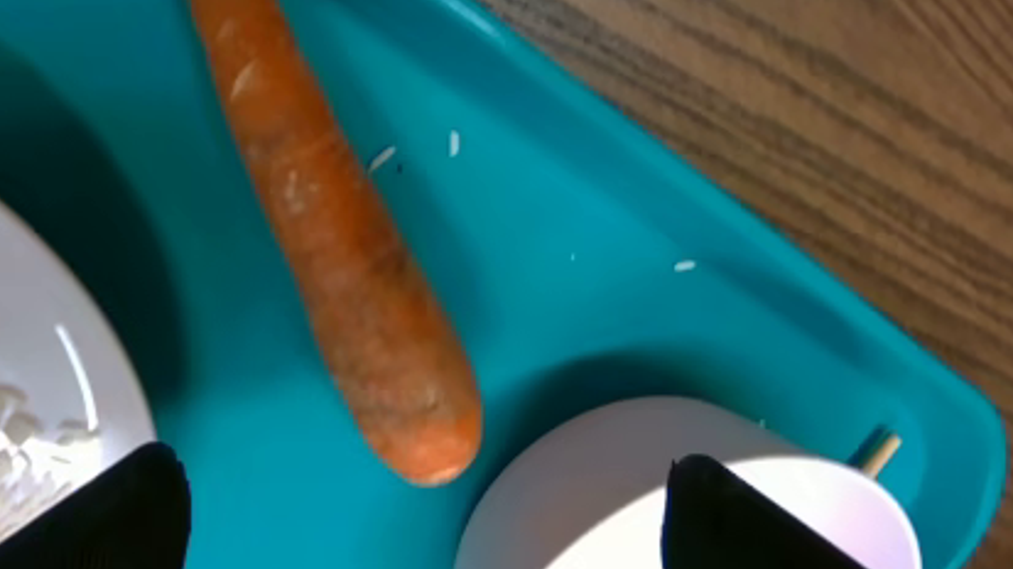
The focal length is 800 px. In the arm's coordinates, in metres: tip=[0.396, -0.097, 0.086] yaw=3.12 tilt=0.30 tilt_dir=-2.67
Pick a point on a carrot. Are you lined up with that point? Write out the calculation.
Carrot: at (391, 349)
Where the gripper would land: (335, 276)
Error right in the picture ≈ 0.010 m
Error up in the picture ≈ -0.016 m
Picture right, in the arm's axes = (cos(yaw), sin(yaw)) = (cos(3.12), sin(3.12)) = (-1.000, 0.022)
Picture up, in the arm's axes = (-sin(yaw), cos(yaw)) = (-0.022, -1.000)
Move = error right · picture right + error up · picture up = 0.010 · (-1.000, 0.022) + (-0.016) · (-0.022, -1.000) = (-0.010, 0.016) m
Goal = tip + move = (0.396, -0.097) + (-0.010, 0.016) = (0.386, -0.081) m
Distance to move = √((-0.010)² + 0.016²) = 0.019 m
Lined up (within 0.02 m)? 0.019 < 0.02, so yes
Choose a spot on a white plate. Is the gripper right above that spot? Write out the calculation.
White plate: at (47, 342)
Where the gripper would land: (335, 276)
Error right in the picture ≈ -0.057 m
Error up in the picture ≈ -0.016 m
Picture right, in the arm's axes = (cos(yaw), sin(yaw)) = (cos(3.12), sin(3.12)) = (-1.000, 0.022)
Picture up, in the arm's axes = (-sin(yaw), cos(yaw)) = (-0.022, -1.000)
Move = error right · picture right + error up · picture up = -0.057 · (-1.000, 0.022) + (-0.016) · (-0.022, -1.000) = (0.057, 0.015) m
Goal = tip + move = (0.396, -0.097) + (0.057, 0.015) = (0.453, -0.082) m
Distance to move = √(0.057² + 0.015²) = 0.059 m
Lined up (within 0.02 m)? 0.059 ≥ 0.02, so no
